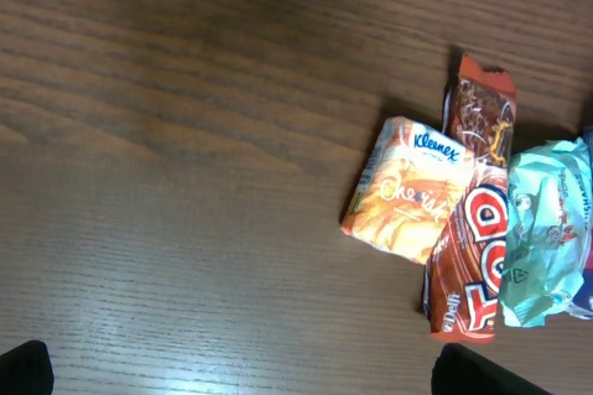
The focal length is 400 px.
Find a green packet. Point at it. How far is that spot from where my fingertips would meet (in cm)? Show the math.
Where the fingertips would meet: pixel (237, 366), depth ≈ 9.5 cm
Green packet: pixel (550, 190), depth ≈ 23.7 cm
Forward = object depth - fingertip depth = 23.7 - 9.5 = 14.2 cm
Right of the fingertips ≈ 18.5 cm
Down from the fingertips ≈ -5.4 cm
Total distance = √(forward² + right² + down²) = √(14.2² + 18.5² + (-5.4)²) = 23.9 cm
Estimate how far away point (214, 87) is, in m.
0.23
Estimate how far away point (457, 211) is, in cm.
24.6
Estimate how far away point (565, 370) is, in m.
0.30
